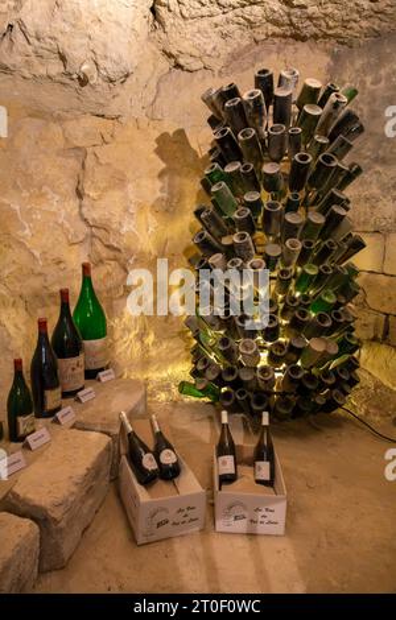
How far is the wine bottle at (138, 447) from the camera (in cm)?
150.4
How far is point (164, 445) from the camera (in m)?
1.48
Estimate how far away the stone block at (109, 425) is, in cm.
177.8
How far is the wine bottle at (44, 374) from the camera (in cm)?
171.9
